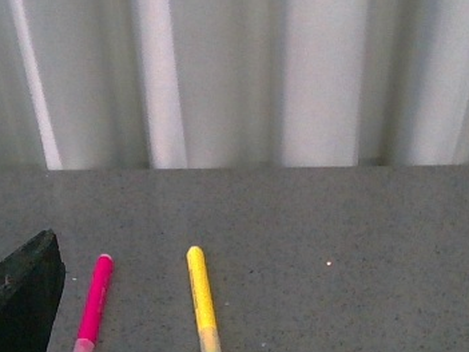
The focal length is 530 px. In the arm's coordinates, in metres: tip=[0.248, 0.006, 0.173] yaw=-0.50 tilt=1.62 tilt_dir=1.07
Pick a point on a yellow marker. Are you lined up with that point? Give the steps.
Yellow marker: pixel (202, 308)
Spot straight below the gripper: below the picture
Error right in the picture ≈ -0.040 m
Error up in the picture ≈ 0.253 m
Picture right, in the arm's axes = (cos(yaw), sin(yaw)) = (cos(-0.50), sin(-0.50)) = (0.878, -0.479)
Picture up, in the arm's axes = (-sin(yaw), cos(yaw)) = (0.479, 0.878)
Move = error right · picture right + error up · picture up = -0.040 · (0.878, -0.479) + 0.253 · (0.479, 0.878) = (0.086, 0.241) m
Goal = tip + move = (0.248, 0.006) + (0.086, 0.241) = (0.334, 0.247) m
Distance to move = √(0.086² + 0.241²) = 0.256 m
Lined up (within 0.02 m)? 0.256 ≥ 0.02, so no
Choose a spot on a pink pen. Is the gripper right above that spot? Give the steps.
Pink pen: pixel (91, 319)
Spot straight below the gripper: below the picture
Error right in the picture ≈ -0.132 m
Error up in the picture ≈ 0.242 m
Picture right, in the arm's axes = (cos(yaw), sin(yaw)) = (cos(-0.50), sin(-0.50)) = (0.878, -0.479)
Picture up, in the arm's axes = (-sin(yaw), cos(yaw)) = (0.479, 0.878)
Move = error right · picture right + error up · picture up = -0.132 · (0.878, -0.479) + 0.242 · (0.479, 0.878) = (0.000, 0.276) m
Goal = tip + move = (0.248, 0.006) + (0.000, 0.276) = (0.248, 0.282) m
Distance to move = √(0.000² + 0.276²) = 0.276 m
Lined up (within 0.02 m)? 0.276 ≥ 0.02, so no
